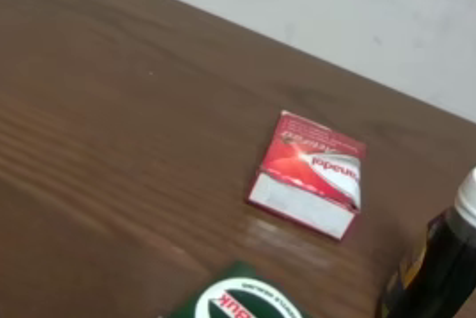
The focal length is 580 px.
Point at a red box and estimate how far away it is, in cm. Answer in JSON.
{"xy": [309, 180], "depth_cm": 37.0}
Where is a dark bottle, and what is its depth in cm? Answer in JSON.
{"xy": [436, 279], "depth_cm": 29.7}
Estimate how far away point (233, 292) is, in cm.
28.1
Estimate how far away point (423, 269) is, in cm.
30.2
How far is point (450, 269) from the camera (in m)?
0.292
